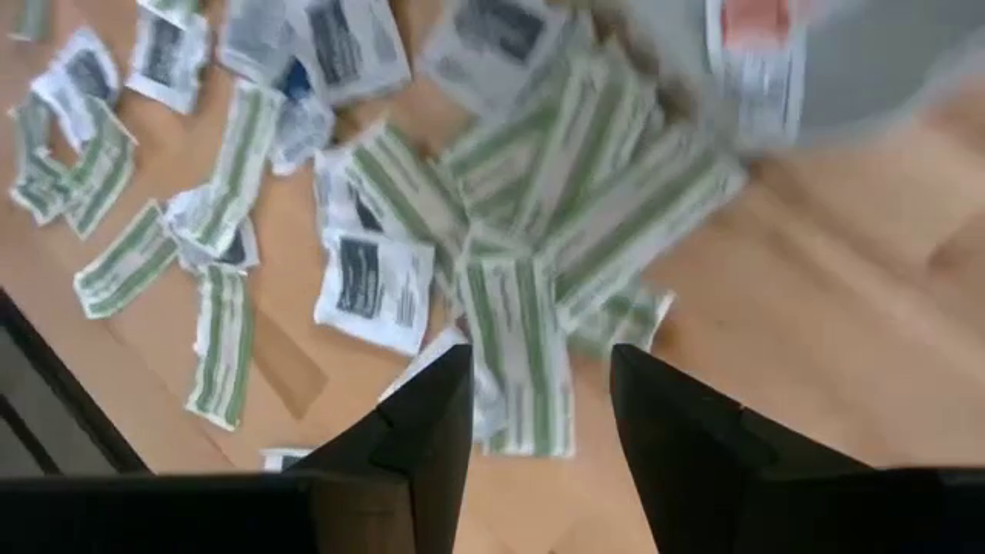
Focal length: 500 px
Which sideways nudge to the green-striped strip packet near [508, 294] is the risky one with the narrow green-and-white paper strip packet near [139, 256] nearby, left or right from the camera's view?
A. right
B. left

B

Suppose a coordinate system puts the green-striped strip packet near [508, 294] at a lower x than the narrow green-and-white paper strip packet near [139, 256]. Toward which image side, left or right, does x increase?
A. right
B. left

B

